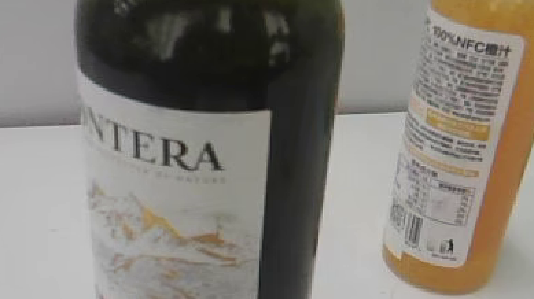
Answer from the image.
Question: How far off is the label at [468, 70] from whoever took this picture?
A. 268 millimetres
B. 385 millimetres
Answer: A.

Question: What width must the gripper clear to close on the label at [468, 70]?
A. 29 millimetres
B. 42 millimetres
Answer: B.

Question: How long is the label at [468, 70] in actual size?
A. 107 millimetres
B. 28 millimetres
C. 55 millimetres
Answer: A.

